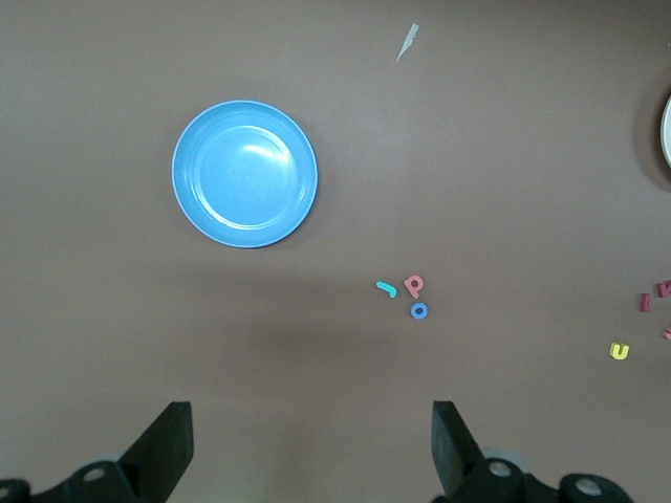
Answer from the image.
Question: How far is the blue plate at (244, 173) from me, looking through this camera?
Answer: Estimated at 57.7 centimetres.

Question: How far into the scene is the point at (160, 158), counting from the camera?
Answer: 57.6 centimetres.

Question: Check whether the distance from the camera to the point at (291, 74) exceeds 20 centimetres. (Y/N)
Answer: Y.

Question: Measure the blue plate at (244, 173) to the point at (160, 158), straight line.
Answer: 12.2 centimetres or so.

